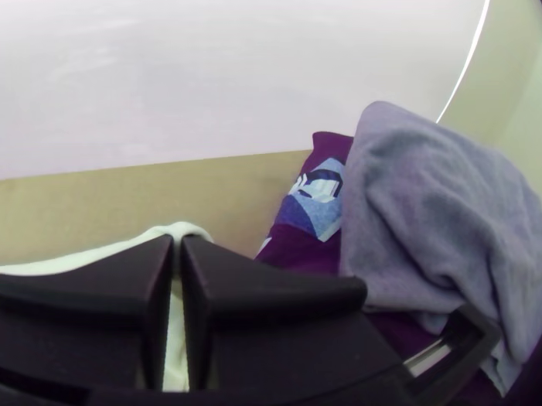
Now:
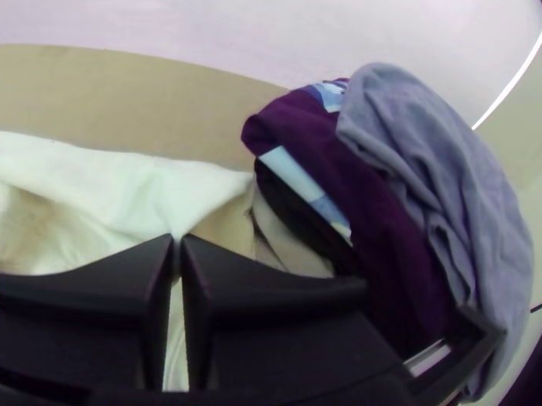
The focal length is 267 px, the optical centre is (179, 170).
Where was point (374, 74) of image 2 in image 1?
[373, 157]
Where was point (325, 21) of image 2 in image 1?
[280, 50]
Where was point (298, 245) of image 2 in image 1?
hidden
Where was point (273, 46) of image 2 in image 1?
[231, 98]
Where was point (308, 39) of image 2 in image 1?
[266, 78]
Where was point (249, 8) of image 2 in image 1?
[192, 67]
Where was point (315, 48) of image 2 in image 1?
[276, 84]
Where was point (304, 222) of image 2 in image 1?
hidden
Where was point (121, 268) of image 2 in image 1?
on the gripper
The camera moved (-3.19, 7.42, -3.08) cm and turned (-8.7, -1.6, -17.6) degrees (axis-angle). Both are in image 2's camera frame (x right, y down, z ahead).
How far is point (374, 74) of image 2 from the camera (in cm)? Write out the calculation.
In image 1: (373, 157)
Lens distortion: too large to triangulate
Depth ≈ 13.8 cm
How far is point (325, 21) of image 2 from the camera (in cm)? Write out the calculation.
In image 1: (280, 50)
Lens distortion: too large to triangulate
Depth ≈ 32.0 cm
